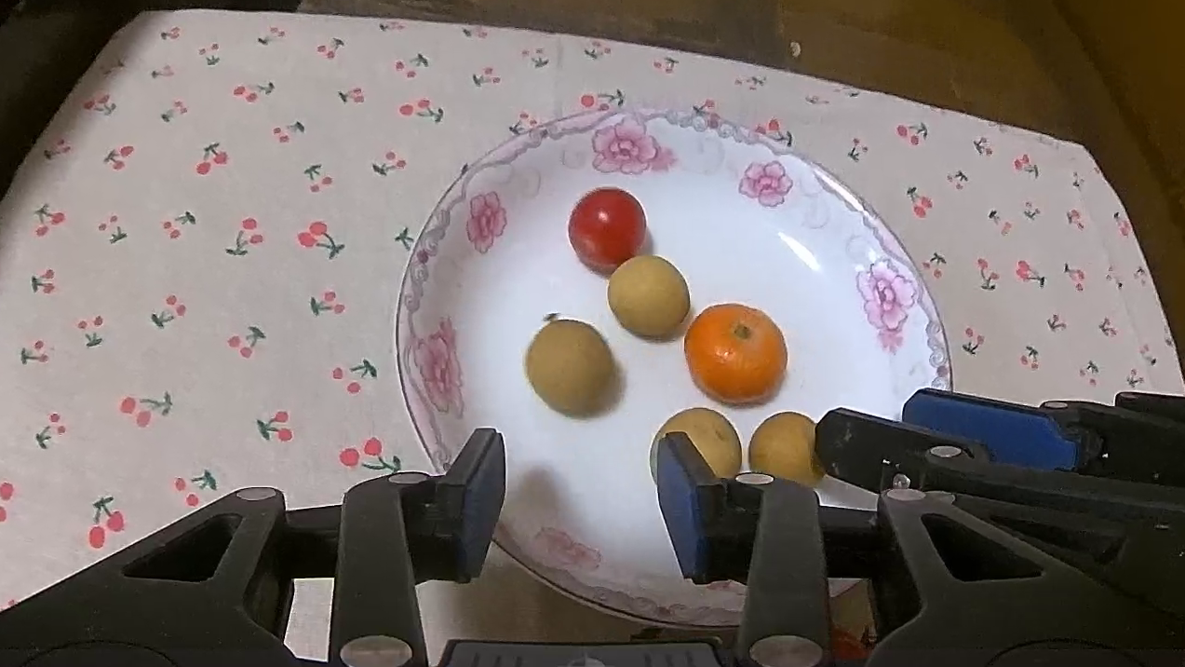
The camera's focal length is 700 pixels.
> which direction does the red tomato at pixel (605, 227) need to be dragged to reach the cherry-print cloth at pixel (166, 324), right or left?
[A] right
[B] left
[B] left
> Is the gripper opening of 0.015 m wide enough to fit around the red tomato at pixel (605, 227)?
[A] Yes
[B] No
[B] No
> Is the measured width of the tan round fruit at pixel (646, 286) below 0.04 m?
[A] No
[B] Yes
[B] Yes
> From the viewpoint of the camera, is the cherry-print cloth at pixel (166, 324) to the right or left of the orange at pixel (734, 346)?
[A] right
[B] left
[B] left
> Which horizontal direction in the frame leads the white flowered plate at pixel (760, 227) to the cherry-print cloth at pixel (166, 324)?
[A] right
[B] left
[B] left
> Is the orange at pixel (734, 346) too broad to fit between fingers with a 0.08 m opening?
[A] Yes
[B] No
[B] No
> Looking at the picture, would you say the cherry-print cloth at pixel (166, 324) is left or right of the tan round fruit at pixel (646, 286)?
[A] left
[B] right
[A] left
